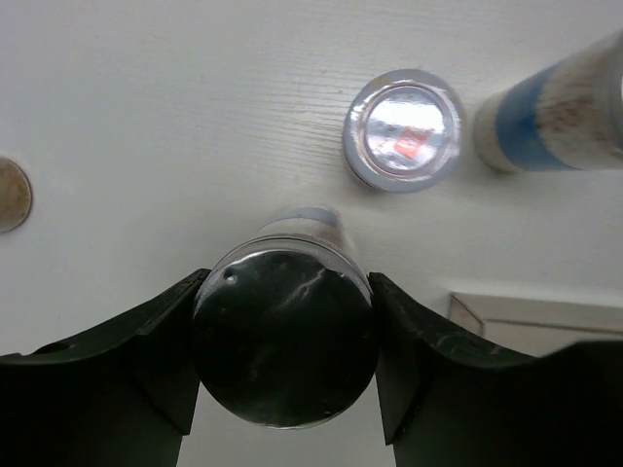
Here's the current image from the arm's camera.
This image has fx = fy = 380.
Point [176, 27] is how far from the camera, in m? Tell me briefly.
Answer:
Point [176, 27] appears at a camera distance of 0.285 metres.
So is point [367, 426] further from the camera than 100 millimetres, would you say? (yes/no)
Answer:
yes
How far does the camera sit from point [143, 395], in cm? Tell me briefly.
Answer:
The depth of point [143, 395] is 8.5 centimetres.
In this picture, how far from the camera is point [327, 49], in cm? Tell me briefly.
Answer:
Point [327, 49] is at a depth of 27.8 centimetres.
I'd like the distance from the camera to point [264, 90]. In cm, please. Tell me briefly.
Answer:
Looking through the camera, point [264, 90] is about 28.6 centimetres away.
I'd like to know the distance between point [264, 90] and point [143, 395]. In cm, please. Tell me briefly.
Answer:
Going straight from point [264, 90] to point [143, 395] covers 24.8 centimetres.
